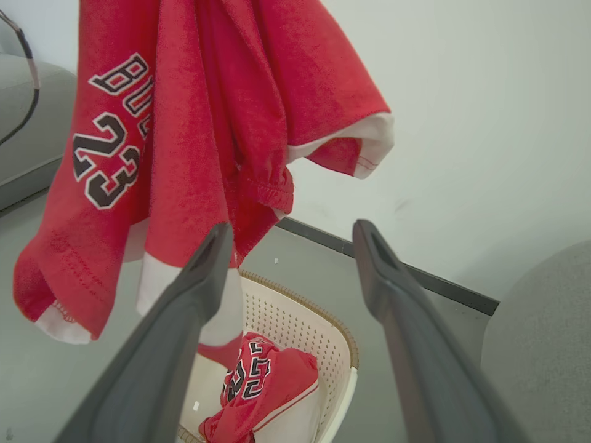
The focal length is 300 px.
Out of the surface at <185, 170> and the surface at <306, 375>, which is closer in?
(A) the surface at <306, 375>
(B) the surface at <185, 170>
B
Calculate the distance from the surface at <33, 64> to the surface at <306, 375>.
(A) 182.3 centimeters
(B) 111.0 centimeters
B
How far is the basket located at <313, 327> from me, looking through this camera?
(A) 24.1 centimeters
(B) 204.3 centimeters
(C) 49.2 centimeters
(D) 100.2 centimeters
C
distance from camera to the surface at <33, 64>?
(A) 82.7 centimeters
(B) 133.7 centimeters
A
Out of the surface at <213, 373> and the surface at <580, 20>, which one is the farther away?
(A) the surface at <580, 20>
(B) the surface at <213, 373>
B
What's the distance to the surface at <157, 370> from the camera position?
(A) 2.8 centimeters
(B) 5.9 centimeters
B
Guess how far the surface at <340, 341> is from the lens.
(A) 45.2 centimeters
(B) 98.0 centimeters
A
